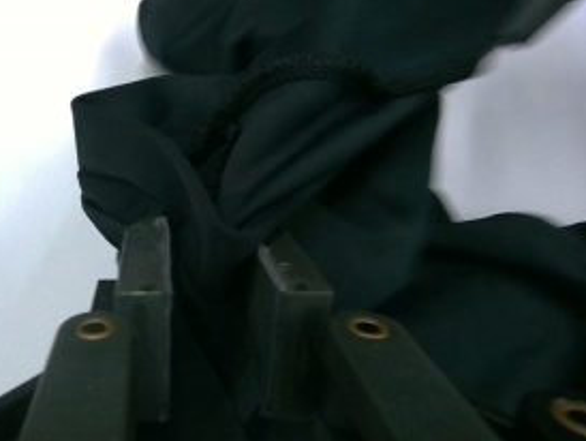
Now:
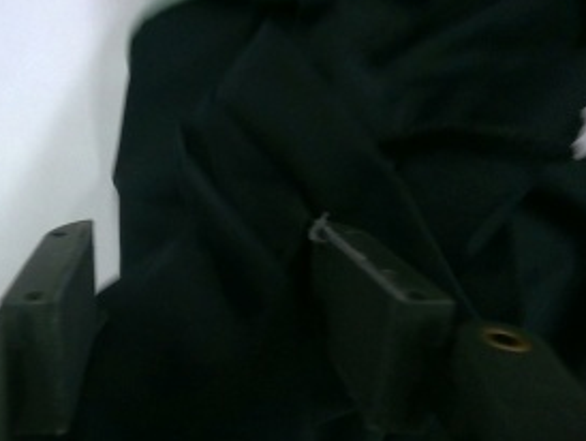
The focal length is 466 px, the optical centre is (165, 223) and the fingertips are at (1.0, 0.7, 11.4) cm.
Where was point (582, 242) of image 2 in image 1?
[581, 308]
